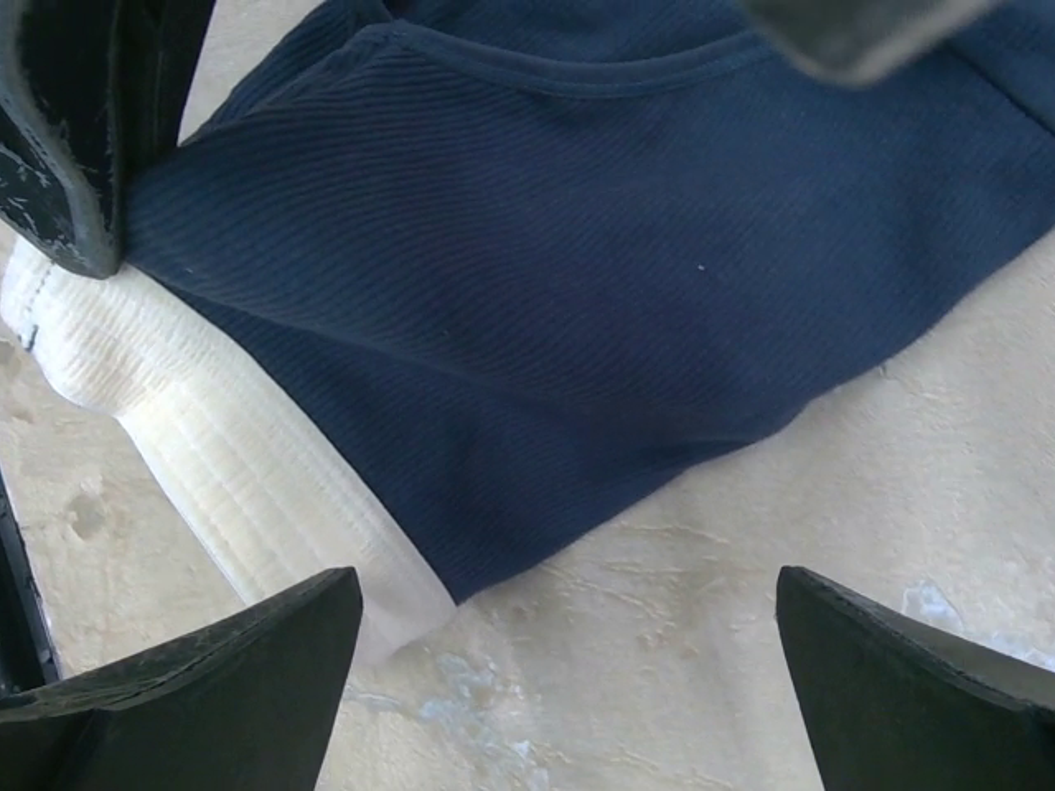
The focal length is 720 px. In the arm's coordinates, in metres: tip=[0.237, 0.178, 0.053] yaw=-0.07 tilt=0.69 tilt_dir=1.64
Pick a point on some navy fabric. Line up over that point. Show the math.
Navy fabric: pixel (556, 238)
Going straight down, the gripper lands at: (584, 531)
Offset right in the picture ~ -0.005 m
Offset up in the picture ~ 0.074 m
Picture right, in the arm's axes = (cos(yaw), sin(yaw)) = (cos(-0.07), sin(-0.07)) = (0.998, -0.070)
Picture up, in the arm's axes = (-sin(yaw), cos(yaw)) = (0.070, 0.998)
Move = offset right * picture right + offset up * picture up = -0.005 * (0.998, -0.070) + 0.074 * (0.070, 0.998) = (0.000, 0.074) m
Target = tip + move = (0.237, 0.178) + (0.000, 0.074) = (0.237, 0.252) m
Length of the move = sqrt(0.000**2 + 0.074**2) = 0.074 m
Lined up before the move (within 0.02 m)? 0.074 >= 0.02, so no
